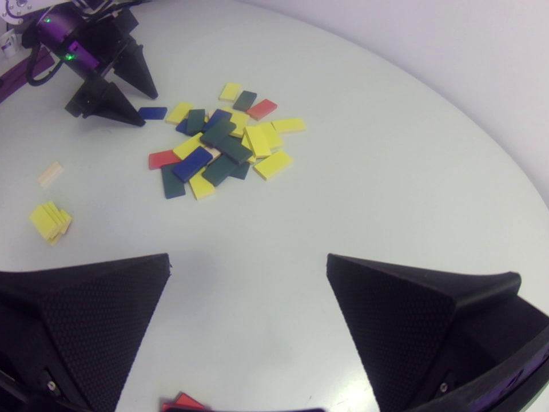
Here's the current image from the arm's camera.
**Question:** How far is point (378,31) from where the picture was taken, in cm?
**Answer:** 48.0 cm

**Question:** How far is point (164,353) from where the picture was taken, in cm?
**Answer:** 18.1 cm

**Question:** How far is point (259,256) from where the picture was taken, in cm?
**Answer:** 23.8 cm

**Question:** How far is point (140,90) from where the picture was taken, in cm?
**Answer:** 31.0 cm

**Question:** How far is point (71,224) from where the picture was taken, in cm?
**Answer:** 22.2 cm

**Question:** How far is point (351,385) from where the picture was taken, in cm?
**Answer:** 18.5 cm

